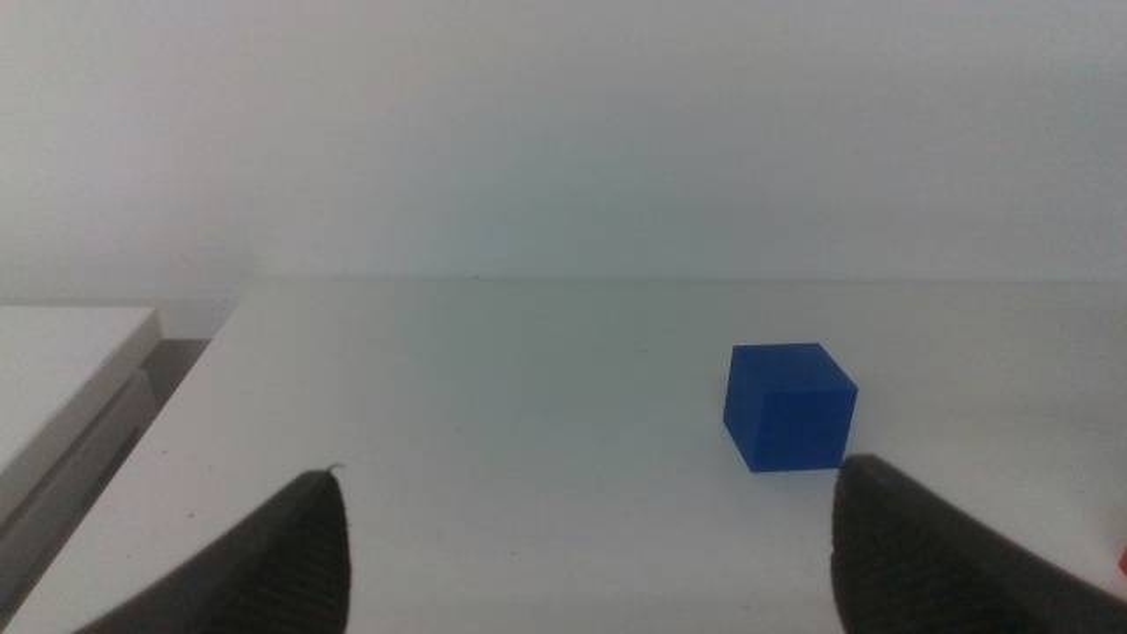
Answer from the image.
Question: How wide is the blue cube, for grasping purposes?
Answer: 0.068 m

